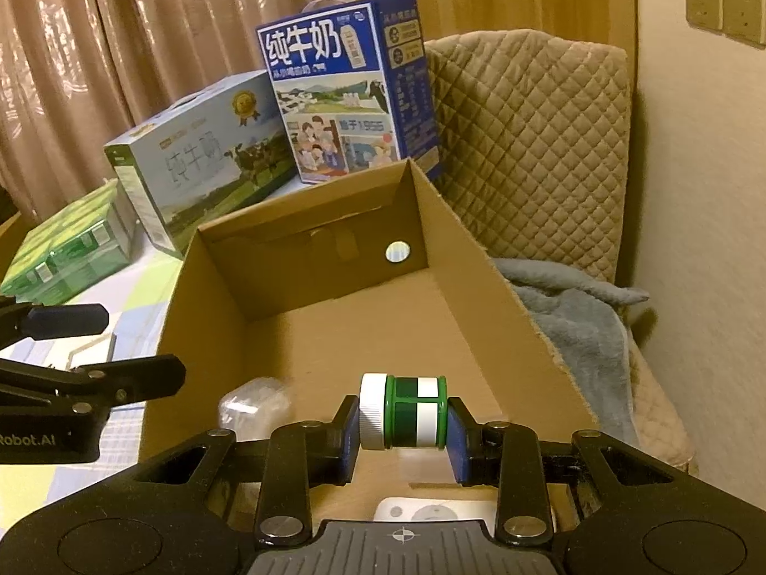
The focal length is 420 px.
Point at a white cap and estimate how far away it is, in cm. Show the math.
Location: (374, 383)
Edge pixels: (371, 449), (373, 373)
Size in pixels = sqrt((373 - 371)^2 + (449 - 373)^2) = 76 px
True size ≈ 2.5 cm
Depth = focal length * true size / size in pixels = 420 * 2.5 / 76 = 13.8 cm
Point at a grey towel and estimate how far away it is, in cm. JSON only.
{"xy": [571, 307], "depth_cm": 68.2}
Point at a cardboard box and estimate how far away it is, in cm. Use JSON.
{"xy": [349, 69], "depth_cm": 46.4}
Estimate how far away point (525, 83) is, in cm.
56.9
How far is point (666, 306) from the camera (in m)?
0.72
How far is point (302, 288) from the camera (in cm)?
42.2
